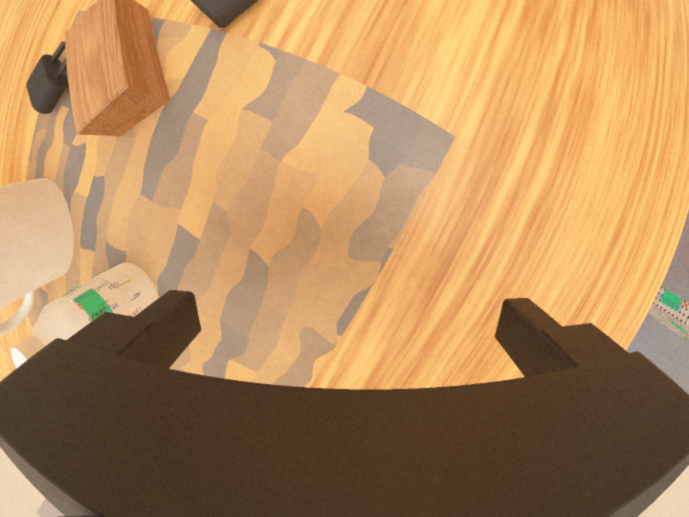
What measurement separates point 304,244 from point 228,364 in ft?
0.33

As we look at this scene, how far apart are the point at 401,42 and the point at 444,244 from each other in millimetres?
113

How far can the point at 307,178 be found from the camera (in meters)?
0.14

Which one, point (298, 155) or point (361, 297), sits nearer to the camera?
point (298, 155)

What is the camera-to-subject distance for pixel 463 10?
0.11 metres

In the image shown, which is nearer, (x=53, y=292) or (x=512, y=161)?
(x=512, y=161)

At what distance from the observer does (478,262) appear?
15.6cm

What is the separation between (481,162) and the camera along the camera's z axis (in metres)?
0.14

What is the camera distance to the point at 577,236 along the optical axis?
149 mm

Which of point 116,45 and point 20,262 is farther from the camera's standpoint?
point 20,262

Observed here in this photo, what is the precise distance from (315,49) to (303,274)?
12.2cm

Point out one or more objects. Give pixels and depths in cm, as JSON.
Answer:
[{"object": "bottle", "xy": [86, 305], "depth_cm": 10.7}, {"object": "plug", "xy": [63, 88], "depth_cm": 11.1}, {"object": "block", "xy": [113, 68], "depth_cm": 8.5}, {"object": "mug", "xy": [33, 242], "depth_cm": 11.2}]

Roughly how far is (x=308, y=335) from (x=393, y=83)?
149 mm

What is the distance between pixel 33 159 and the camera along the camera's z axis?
13.2cm

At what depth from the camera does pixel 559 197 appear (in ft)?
0.47

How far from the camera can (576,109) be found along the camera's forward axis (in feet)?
0.41

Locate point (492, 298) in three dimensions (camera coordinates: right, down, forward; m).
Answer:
(0.091, 0.025, 0.162)

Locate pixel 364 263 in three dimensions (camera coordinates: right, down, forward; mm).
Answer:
(11, 3, 156)
